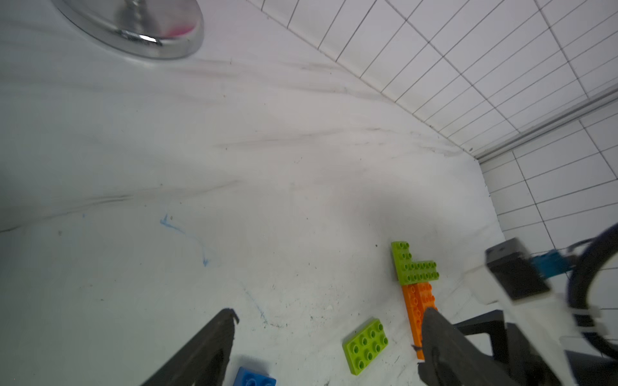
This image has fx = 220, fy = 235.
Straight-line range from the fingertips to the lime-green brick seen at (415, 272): 12.4 in.
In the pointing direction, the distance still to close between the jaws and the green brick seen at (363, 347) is 3.8 in.
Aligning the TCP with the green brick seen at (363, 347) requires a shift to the right.
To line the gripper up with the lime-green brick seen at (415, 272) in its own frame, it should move 6.3 in to the right and 7.2 in down.
